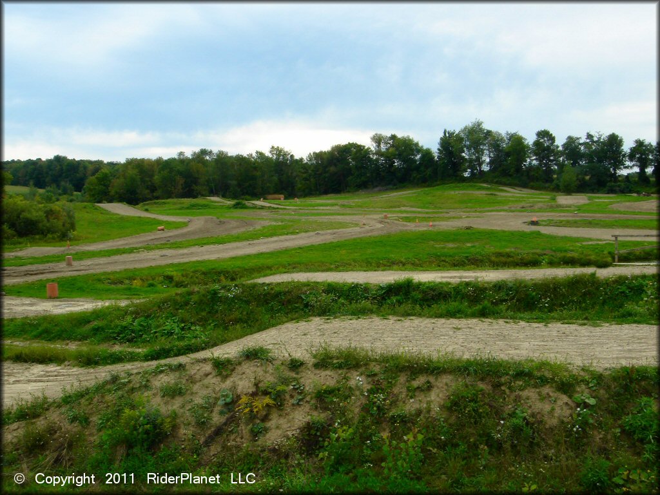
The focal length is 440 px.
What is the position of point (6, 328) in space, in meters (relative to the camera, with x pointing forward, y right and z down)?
(16.61, -12.33, 3.08)

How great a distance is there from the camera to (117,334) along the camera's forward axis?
15.8m

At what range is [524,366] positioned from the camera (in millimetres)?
9516

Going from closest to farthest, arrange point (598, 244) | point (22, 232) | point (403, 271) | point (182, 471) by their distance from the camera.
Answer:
point (182, 471) → point (403, 271) → point (598, 244) → point (22, 232)

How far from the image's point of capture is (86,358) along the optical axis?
45.3 feet

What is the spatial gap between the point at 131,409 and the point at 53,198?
168 feet

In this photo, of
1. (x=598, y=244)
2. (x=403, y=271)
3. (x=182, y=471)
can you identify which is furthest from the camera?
(x=598, y=244)

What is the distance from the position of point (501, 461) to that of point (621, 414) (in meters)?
2.52

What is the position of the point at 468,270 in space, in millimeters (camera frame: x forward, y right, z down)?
(21297, 6751, 1117)

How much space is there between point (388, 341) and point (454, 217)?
1462 inches

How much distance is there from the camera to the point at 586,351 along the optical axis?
10.5 m

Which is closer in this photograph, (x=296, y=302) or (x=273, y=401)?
(x=273, y=401)

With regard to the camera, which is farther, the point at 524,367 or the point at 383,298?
the point at 383,298

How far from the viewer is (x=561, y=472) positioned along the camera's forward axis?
25.8ft

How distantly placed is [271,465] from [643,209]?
4891cm

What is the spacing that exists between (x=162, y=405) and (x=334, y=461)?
442 centimetres

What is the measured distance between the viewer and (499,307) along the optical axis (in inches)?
586

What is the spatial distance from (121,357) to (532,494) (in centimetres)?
1192

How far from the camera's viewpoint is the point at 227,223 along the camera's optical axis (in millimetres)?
48312

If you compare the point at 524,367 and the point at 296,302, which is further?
the point at 296,302

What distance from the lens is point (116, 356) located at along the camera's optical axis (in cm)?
1387

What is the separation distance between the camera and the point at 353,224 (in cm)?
4400

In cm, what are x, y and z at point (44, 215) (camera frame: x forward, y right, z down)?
(3972, -2597, -291)
